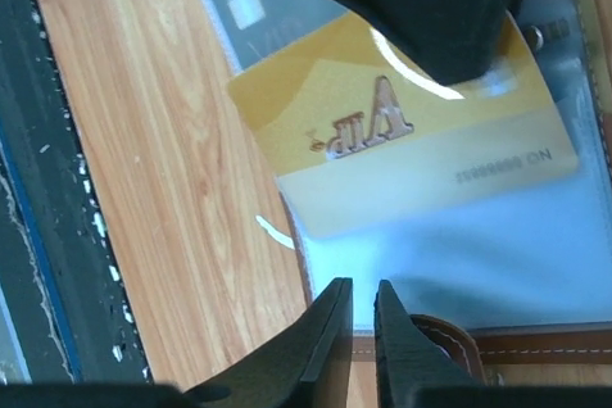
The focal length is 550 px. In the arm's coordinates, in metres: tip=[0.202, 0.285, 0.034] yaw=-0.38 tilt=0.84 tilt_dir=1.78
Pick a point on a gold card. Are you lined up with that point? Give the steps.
Gold card: at (389, 145)
Spot straight below the gripper: (395, 274)
Error right in the picture: about 0.006 m
Error up in the picture: about 0.039 m
Picture right, in the arm's axes = (cos(yaw), sin(yaw)) = (cos(-0.38), sin(-0.38)) = (0.929, -0.371)
Picture up, in the arm's axes = (-sin(yaw), cos(yaw)) = (0.371, 0.929)
Move = error right * picture right + error up * picture up = 0.006 * (0.929, -0.371) + 0.039 * (0.371, 0.929) = (0.020, 0.034) m
Goal = tip + move = (0.202, 0.285) + (0.020, 0.034) = (0.222, 0.319) m
Distance to move = sqrt(0.020^2 + 0.034^2) = 0.039 m
Lined up (within 0.02 m)? 0.039 >= 0.02, so no
